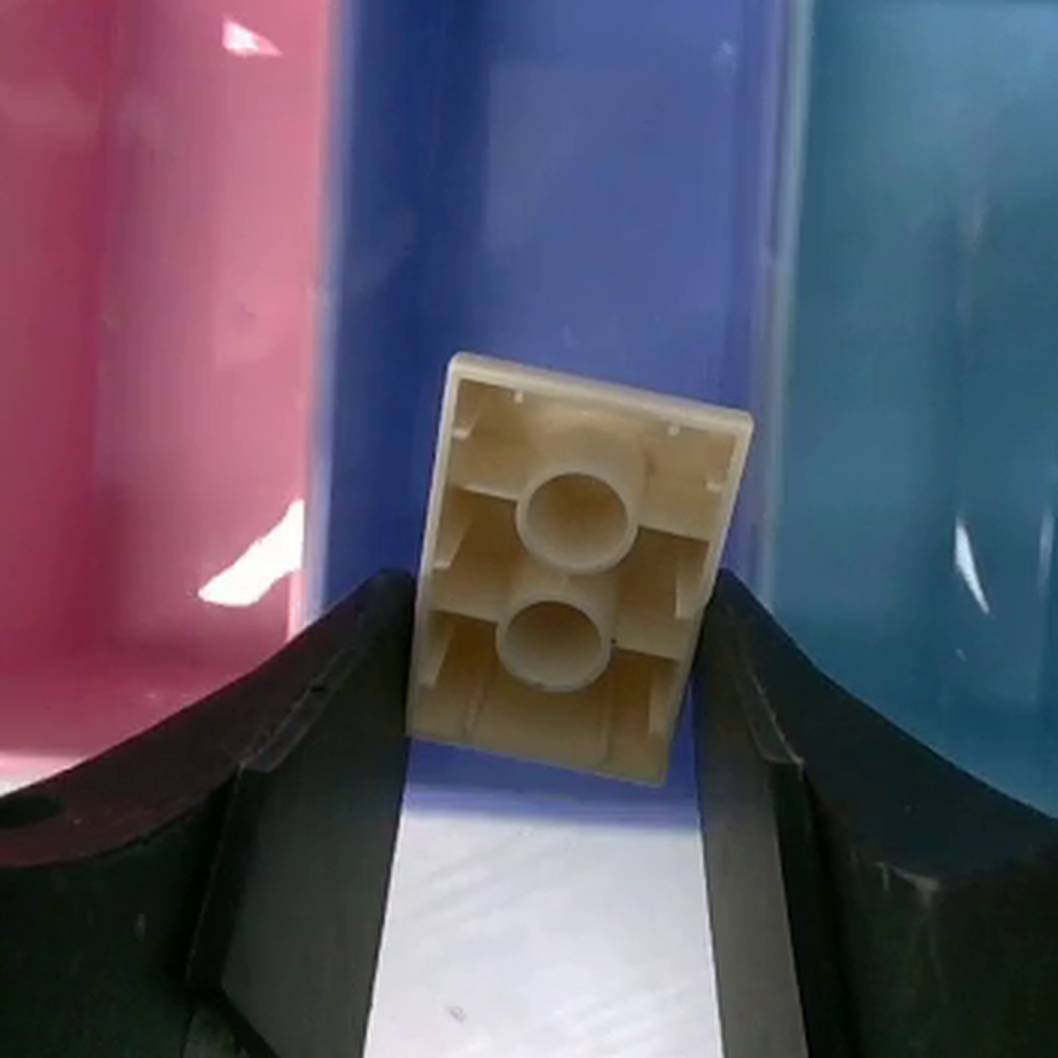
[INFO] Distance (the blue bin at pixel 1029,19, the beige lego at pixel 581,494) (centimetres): 18.6
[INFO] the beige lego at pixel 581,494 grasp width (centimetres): 3.2
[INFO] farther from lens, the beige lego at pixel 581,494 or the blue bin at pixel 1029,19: blue bin
